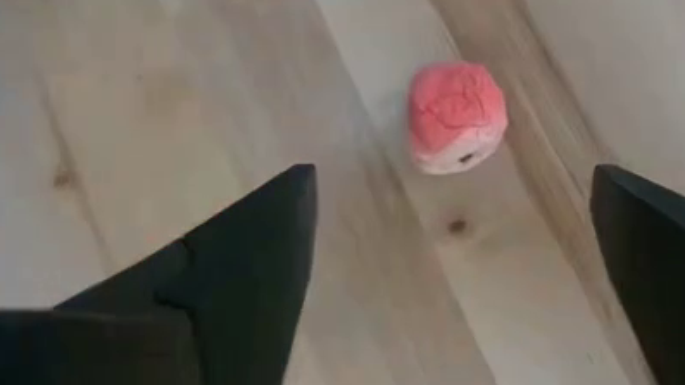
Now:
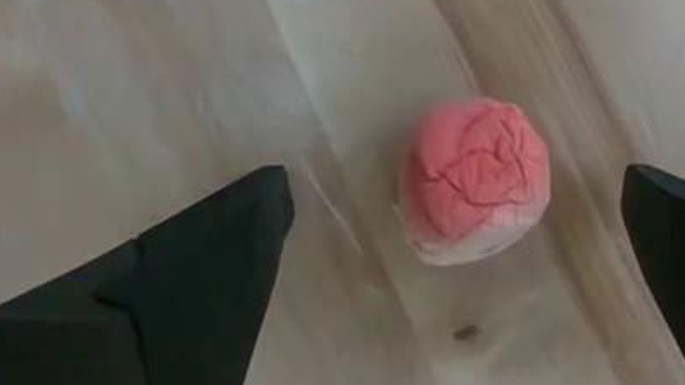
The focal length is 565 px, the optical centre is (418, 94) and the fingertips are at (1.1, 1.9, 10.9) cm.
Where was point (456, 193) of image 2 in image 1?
[437, 121]
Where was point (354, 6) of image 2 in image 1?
[375, 5]
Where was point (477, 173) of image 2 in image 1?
[451, 107]
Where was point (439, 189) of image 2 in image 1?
[426, 118]
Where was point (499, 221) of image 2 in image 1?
[466, 138]
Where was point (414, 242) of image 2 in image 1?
[417, 159]
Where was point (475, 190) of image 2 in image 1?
[450, 118]
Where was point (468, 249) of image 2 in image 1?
[446, 157]
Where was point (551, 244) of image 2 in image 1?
[515, 163]
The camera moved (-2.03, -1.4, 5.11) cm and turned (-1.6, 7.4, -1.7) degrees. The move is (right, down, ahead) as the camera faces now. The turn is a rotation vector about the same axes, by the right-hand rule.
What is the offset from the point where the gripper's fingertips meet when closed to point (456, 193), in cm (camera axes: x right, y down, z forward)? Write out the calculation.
Match in image 1: (437, 121)
Lens distortion: small
With the camera's turn undone = (437, 121) rotated by (1.6, -7.4, 1.7) degrees = (363, 105)
Shift in x = 363 - 456 = -93 px
Pixels from centre = 363 - 418 = -55 px
Depth = (focal length * move right - pixels from centre * move ahead) / shift = (565 * (-2.03) - (-55) * 5.11) / (-93) = (-1146.95 - (-281.05)) / (-93) = -865.9 / (-93) = 9.3 cm
Right of the camera = (x - centre x) * depth / focal length = (456 - 418) * 9.3 / 565 = 0.6 cm
Down from the camera = (y - centre y) * depth / focal length = (193 - 94) * 9.3 / 565 = 1.6 cm
Offset = (right, down, depth) - fingertips = (0.6, 1.6, 9.3) - (1.1, 1.9, 10.9) = (-0.5, -0.3, -1.6) cm
Between the fingers? yes
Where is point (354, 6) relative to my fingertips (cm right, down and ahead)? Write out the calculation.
Match in image 1: (375, 5)
Lens distortion: small
With the camera's turn undone = (375, 5) rotated by (1.6, -7.4, 1.7) degrees = (303, -15)
Shift in x = 303 - 354 = -51 px
Pixels from centre = 303 - 418 = -115 px
Depth = (focal length * move right - pixels from centre * move ahead) / shift = (565 * (-2.03) - (-115) * 5.11) / (-51) = (-1146.95 - (-587.65)) / (-51) = -559.3 / (-51) = 11.0 cm
Right of the camera = (x - centre x) * depth / focal length = (354 - 418) * 11.0 / 565 = -1.2 cm
Down from the camera = (y - centre y) * depth / focal length = (6 - 94) * 11.0 / 565 = -1.7 cm
Offset = (right, down, depth) - fingertips = (-1.2, -1.7, 11.0) - (1.1, 1.9, 10.9) = (-2.3, -3.6, 0.1) cm
Between the fingers? no
